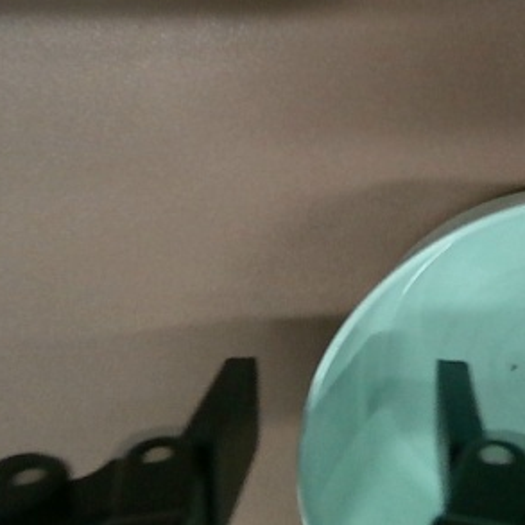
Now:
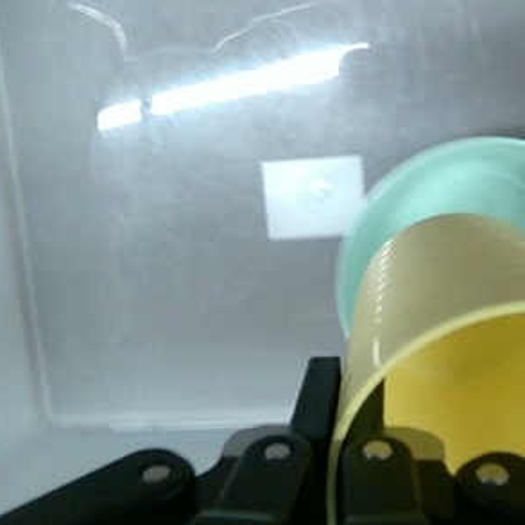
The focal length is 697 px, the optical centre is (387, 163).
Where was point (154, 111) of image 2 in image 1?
out of view
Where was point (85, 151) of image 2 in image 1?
out of view
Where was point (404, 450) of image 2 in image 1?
on the gripper
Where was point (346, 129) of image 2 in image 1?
out of view
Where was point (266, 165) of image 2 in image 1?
out of view
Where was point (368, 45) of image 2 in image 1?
out of view
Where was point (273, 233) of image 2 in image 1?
out of view
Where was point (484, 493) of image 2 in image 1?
on the gripper
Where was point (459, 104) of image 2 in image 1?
out of view
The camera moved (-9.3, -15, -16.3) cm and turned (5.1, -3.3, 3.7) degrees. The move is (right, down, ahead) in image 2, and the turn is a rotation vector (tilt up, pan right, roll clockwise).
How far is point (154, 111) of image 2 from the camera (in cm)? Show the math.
In image 1: out of view, so can't triangulate
Estimated depth ≈ 31.3 cm
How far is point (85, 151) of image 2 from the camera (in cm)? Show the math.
In image 1: out of view, so can't triangulate
Estimated depth ≈ 31.7 cm
